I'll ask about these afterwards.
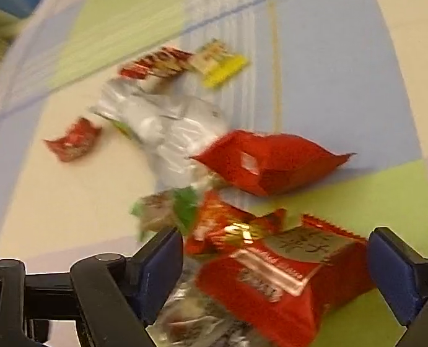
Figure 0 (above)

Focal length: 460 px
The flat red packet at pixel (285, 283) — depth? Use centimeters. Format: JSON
{"estimate_cm": 14.8}
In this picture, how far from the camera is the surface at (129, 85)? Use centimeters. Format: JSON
{"estimate_cm": 29.9}
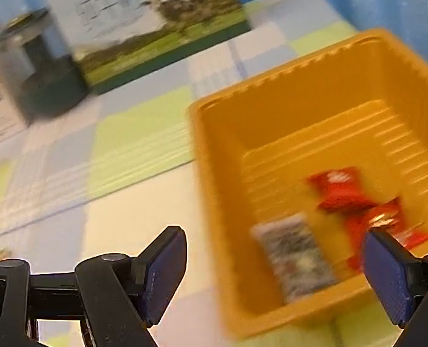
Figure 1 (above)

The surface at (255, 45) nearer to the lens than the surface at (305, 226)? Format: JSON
{"estimate": false}
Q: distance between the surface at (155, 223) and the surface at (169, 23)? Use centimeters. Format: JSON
{"estimate_cm": 35.1}
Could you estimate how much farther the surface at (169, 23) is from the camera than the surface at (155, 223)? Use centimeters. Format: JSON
{"estimate_cm": 22.3}
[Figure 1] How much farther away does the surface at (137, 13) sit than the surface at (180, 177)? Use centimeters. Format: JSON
{"estimate_cm": 17.0}
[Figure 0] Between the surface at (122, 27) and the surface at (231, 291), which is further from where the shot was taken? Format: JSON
{"estimate": "surface at (122, 27)"}
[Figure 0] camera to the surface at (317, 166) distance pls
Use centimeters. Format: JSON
{"estimate_cm": 19.8}
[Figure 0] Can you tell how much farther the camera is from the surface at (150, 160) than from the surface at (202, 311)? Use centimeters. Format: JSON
{"estimate_cm": 9.8}
